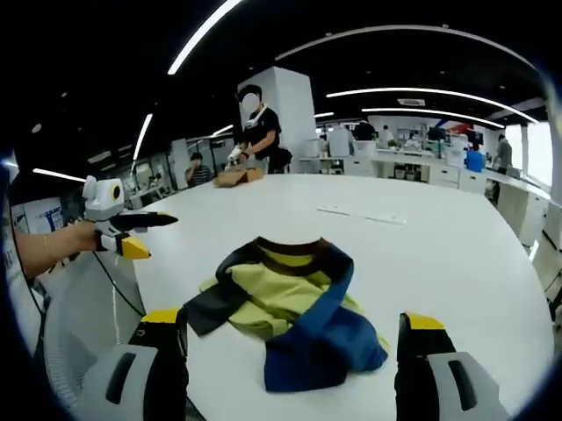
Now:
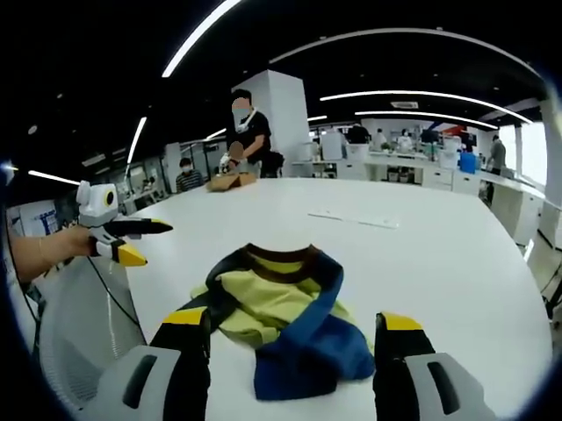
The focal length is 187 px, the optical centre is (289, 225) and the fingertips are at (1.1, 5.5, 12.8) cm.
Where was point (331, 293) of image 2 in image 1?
[341, 285]
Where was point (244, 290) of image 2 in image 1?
[254, 283]
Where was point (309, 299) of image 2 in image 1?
[319, 291]
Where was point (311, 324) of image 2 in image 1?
[322, 316]
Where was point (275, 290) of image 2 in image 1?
[285, 283]
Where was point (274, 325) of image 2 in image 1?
[284, 317]
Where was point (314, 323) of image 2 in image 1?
[325, 314]
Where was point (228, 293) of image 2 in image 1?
[238, 286]
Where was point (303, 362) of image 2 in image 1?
[315, 353]
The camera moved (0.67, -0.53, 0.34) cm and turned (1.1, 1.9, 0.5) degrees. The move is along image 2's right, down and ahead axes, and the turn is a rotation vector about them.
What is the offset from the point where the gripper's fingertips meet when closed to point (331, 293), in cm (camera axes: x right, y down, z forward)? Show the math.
Same point in image 1: (341, 285)
Lens distortion: small
With the camera's turn undone = (341, 285) rotated by (-1.1, -1.9, -0.5) degrees = (335, 288)
Parallax in y = 288 - 293 = -5 px, too small to triangulate
Depth ≈ 19.5 cm
Right of the camera ≈ 4.7 cm
Down from the camera ≈ 7.6 cm
Offset = (right, down, depth) - fingertips = (4.7, 7.6, 19.5) - (1.1, 5.5, 12.8) = (3.6, 2.1, 6.7) cm
Is that point where the fingertips would close? no
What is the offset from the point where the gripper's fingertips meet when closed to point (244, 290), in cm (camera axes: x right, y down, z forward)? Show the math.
Same point in image 1: (254, 283)
Lens distortion: small
With the camera's turn undone = (254, 283) rotated by (-1.1, -1.9, -0.5) degrees = (248, 288)
Parallax in x = 248 - 244 = 4 px, too small to triangulate
Depth ≈ 27.3 cm
Right of the camera ≈ -7.1 cm
Down from the camera ≈ 10.2 cm
Offset = (right, down, depth) - fingertips = (-7.1, 10.2, 27.3) - (1.1, 5.5, 12.8) = (-8.2, 4.7, 14.5) cm
Is that point where the fingertips would close? no
